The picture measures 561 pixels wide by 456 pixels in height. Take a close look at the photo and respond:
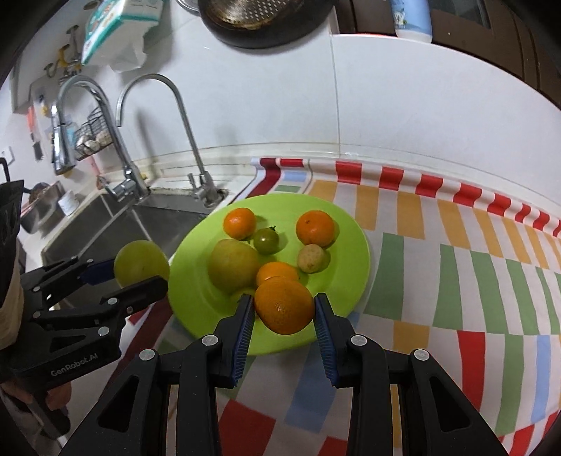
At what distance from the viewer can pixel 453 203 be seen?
0.875 ft

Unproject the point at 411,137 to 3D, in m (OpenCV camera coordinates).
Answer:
(0.194, -0.159, 0.260)

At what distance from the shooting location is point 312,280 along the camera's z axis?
20.6 centimetres

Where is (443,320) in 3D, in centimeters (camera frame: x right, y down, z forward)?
(14.9, 7.4, 15.2)

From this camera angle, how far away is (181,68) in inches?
11.59

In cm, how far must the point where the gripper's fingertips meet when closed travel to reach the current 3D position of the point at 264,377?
7.5

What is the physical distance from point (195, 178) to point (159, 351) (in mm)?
397

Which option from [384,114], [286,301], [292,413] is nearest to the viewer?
[286,301]

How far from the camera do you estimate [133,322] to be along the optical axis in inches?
7.71

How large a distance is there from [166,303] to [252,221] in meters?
0.14

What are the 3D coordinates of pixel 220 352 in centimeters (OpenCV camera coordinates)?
(-2.3, 4.0, 6.9)

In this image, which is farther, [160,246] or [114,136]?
[114,136]

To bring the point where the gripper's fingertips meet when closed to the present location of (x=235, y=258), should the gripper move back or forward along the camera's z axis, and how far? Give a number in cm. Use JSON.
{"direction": "forward", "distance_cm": 5.6}

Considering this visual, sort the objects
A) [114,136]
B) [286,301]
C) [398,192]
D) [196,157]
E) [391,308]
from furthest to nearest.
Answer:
[114,136] > [196,157] > [398,192] > [391,308] > [286,301]

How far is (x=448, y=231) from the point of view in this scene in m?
0.23

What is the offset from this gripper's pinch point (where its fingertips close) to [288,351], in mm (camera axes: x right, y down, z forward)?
(3, 54, 32)

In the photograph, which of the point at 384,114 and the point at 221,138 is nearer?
the point at 384,114

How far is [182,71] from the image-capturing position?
300 mm

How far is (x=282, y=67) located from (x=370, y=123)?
0.16m

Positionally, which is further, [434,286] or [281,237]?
[281,237]

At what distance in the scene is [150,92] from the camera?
35.3 centimetres

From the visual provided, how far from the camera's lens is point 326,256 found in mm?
223

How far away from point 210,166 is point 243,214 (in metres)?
0.26

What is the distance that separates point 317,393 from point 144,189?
1.913 ft

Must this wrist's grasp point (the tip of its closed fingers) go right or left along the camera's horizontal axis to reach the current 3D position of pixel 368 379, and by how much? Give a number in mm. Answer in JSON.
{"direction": "right", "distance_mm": 24}

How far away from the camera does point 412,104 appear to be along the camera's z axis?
0.732 feet

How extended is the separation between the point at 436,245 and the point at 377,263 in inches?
3.52
